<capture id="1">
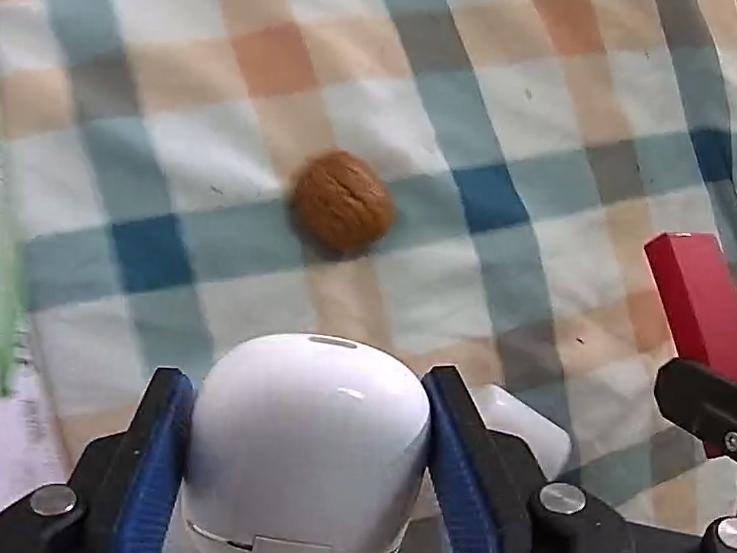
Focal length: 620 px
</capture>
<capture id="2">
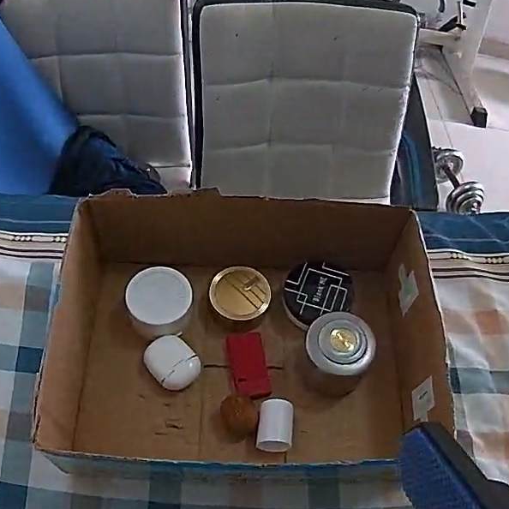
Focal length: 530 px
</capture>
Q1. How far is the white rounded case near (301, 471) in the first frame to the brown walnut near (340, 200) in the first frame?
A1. 14.7cm.

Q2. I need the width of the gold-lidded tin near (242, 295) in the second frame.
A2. 6.2cm.

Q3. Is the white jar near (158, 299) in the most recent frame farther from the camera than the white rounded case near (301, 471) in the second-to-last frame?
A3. Yes.

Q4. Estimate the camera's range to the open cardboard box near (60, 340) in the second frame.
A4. 43.1cm.

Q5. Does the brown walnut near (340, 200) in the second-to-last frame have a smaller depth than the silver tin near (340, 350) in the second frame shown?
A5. Yes.

